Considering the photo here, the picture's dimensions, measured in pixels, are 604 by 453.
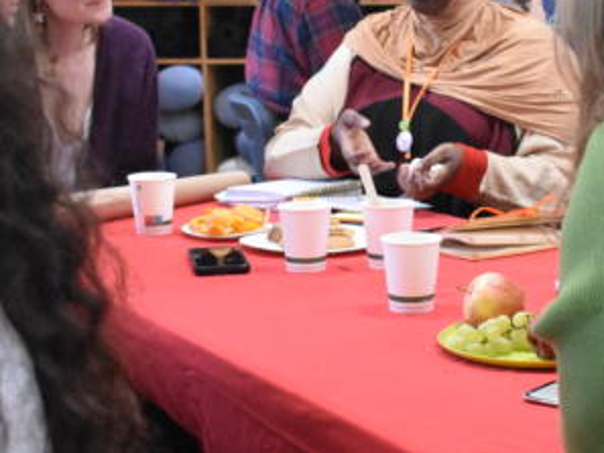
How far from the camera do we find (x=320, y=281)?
2.15m

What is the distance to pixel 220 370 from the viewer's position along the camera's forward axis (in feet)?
5.66

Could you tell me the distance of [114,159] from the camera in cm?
331

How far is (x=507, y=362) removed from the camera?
62.9 inches

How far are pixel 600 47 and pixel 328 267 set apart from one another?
94cm

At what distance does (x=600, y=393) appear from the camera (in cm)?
123

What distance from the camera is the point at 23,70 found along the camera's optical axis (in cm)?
99

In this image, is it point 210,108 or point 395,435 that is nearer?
point 395,435

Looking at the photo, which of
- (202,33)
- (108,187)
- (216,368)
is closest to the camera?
(216,368)

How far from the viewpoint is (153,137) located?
11.1ft

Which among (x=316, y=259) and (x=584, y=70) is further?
(x=316, y=259)

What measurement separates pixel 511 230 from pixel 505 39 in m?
0.97

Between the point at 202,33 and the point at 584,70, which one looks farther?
the point at 202,33

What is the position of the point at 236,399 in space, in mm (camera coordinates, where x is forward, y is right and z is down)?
(1689, -79, 212)

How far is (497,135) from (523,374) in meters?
1.65

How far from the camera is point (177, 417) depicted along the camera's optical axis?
1.91 meters

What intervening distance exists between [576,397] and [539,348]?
367mm

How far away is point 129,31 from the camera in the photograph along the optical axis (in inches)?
134

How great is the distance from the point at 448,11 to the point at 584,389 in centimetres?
209

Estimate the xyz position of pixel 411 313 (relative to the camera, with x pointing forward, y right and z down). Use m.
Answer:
(1.91, 0.15, 0.12)

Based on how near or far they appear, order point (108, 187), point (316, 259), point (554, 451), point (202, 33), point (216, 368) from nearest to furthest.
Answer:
point (554, 451)
point (216, 368)
point (316, 259)
point (108, 187)
point (202, 33)

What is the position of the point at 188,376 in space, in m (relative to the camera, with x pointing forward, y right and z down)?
(1.82, -0.15, 0.20)

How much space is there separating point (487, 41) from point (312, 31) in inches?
43.8
